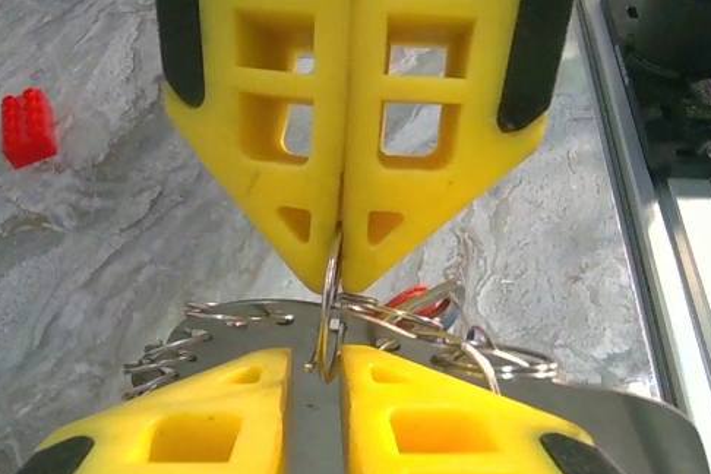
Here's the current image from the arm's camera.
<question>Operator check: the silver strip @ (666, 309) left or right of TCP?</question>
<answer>right</answer>
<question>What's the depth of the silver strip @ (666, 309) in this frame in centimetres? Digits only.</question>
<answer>26.4</answer>
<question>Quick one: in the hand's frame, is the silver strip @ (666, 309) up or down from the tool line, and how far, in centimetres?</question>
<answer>down by 10.4</answer>
